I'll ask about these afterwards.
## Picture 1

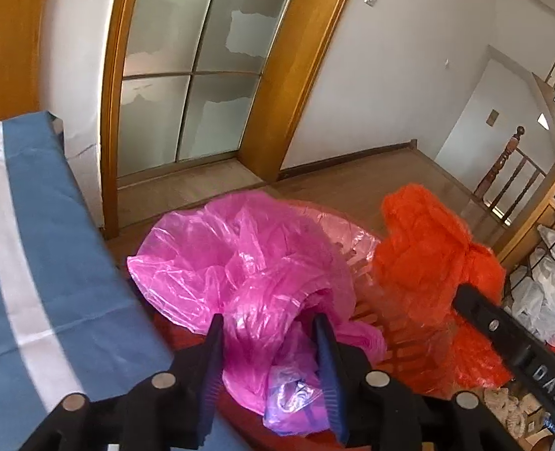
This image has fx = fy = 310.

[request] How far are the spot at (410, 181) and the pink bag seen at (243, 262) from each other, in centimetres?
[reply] 287
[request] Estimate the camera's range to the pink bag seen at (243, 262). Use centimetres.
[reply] 13
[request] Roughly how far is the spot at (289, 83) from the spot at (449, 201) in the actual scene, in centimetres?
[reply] 218
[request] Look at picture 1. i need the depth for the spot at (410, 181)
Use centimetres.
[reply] 267
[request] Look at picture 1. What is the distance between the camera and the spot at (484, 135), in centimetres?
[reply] 409
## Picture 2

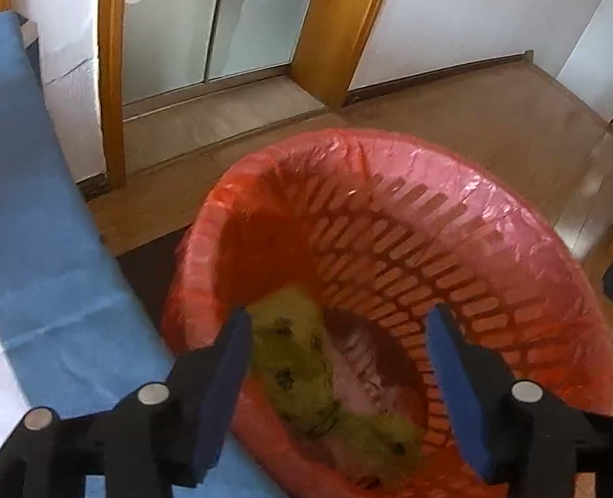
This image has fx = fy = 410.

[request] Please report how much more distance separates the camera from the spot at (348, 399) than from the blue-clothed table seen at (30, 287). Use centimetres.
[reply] 18
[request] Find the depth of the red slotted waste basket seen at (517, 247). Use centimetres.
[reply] 30
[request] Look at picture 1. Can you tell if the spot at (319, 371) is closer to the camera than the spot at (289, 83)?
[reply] yes
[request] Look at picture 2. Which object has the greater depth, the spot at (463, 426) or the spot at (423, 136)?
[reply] spot at (423, 136)
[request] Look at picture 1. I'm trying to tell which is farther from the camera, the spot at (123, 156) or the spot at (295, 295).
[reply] spot at (123, 156)
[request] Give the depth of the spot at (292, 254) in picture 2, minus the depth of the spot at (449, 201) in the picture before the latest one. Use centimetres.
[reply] -243
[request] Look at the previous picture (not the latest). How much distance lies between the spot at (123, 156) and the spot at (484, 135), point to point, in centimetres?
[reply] 515
